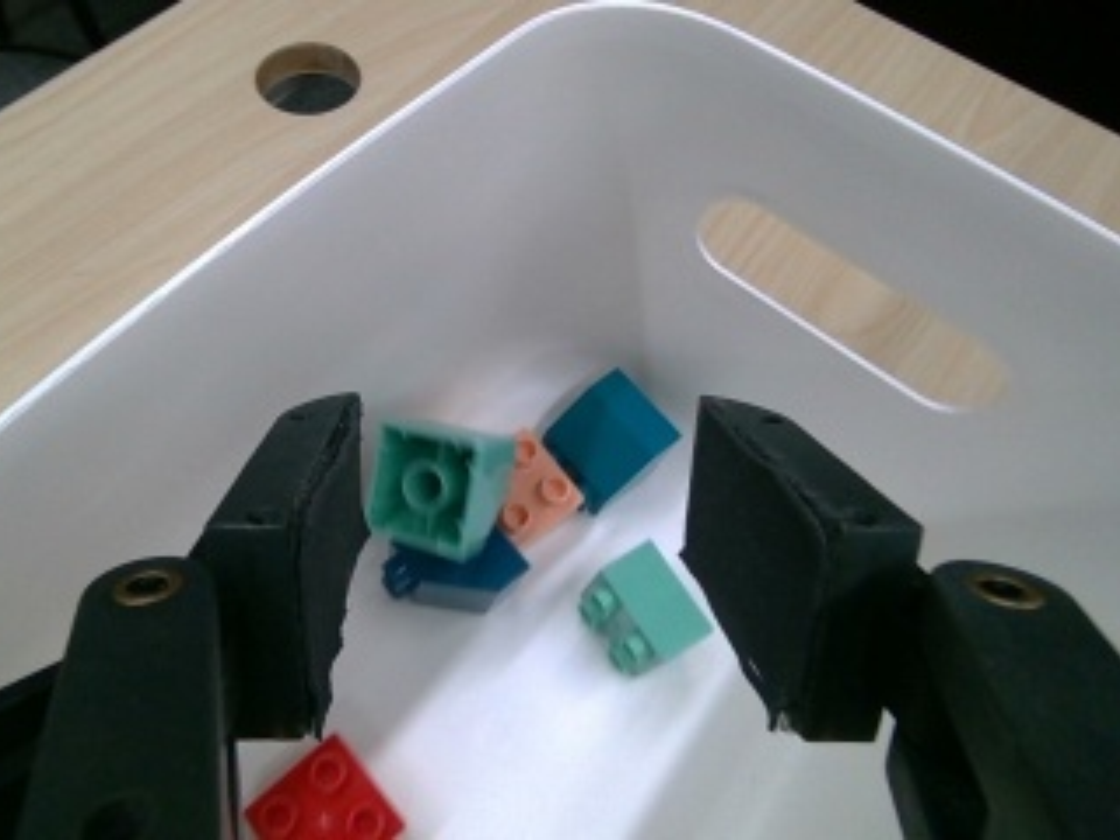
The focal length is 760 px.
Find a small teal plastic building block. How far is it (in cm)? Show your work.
Pixel: (638, 607)
Opposite edges: (610, 568), (672, 657)
Size in the image = sqrt((672 - 610)^2 + (657 - 568)^2) = 108 px
Actual size ≈ 3.0 cm
Depth = focal length * actual size / size in the image = 760 * 3.0 / 108 = 21.1 cm
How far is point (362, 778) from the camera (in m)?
0.205
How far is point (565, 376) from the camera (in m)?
0.269
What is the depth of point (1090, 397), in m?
0.165
